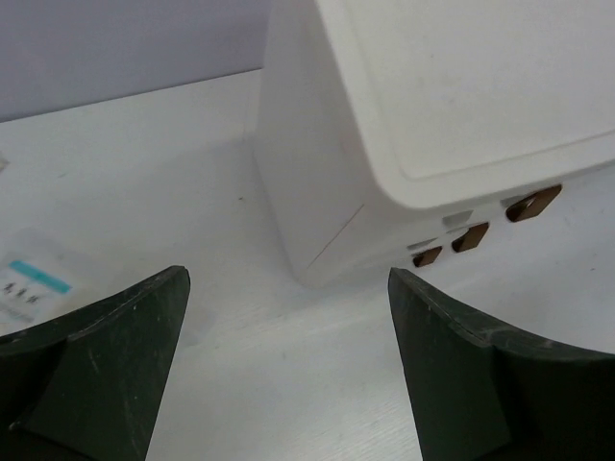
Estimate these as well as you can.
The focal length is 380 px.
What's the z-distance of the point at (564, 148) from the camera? 0.217 metres.
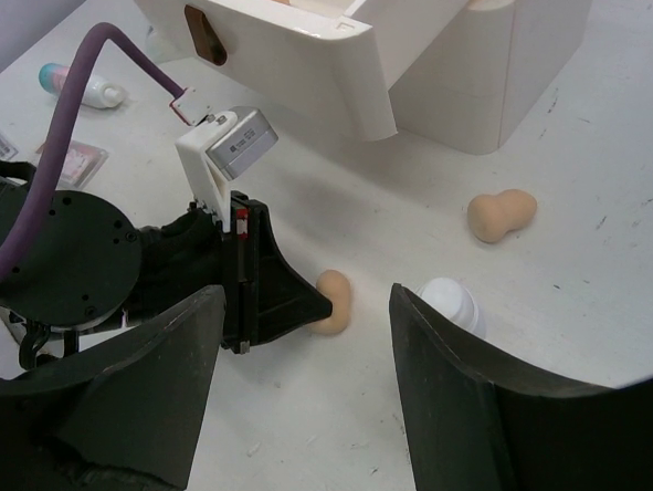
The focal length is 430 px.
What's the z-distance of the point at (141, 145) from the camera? 0.549 metres.
